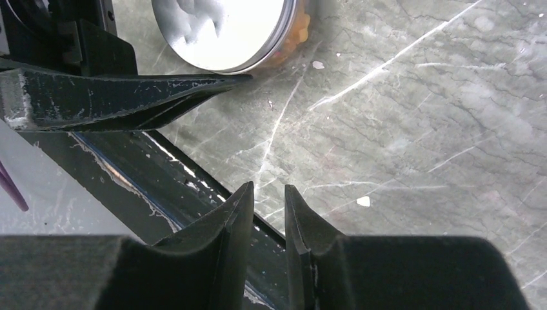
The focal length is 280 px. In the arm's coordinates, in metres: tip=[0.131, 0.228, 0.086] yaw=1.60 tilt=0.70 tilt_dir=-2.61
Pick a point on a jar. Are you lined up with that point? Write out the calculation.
Jar: at (232, 37)
Going straight down, the gripper lands at: (309, 153)
Gap right in the image ≈ -0.022 m
Gap up in the image ≈ 0.078 m
Image right, in the arm's axes = (cos(yaw), sin(yaw)) = (cos(1.60), sin(1.60)) = (-0.029, 1.000)
Image up, in the arm's axes = (-sin(yaw), cos(yaw)) = (-1.000, -0.029)
Move = gap right × image right + gap up × image up = -0.022 × (-0.029, 1.000) + 0.078 × (-1.000, -0.029) = (-0.077, -0.024) m
Goal = tip + move = (0.131, 0.228) + (-0.077, -0.024) = (0.054, 0.204) m
Distance to move = √((-0.077)² + (-0.024)²) = 0.081 m
Lined up (within 0.02 m)? 0.081 ≥ 0.02, so no
